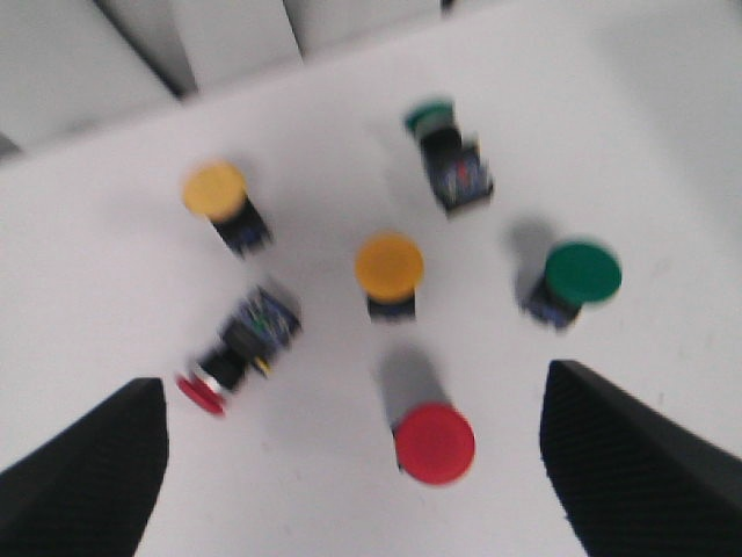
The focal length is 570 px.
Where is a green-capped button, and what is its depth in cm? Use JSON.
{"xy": [583, 273], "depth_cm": 30.4}
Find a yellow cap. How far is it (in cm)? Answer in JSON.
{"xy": [390, 266], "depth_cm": 31.3}
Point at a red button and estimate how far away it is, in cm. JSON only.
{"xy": [434, 438], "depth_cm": 28.4}
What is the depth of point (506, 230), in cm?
39.5
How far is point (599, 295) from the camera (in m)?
0.299
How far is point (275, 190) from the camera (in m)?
0.422
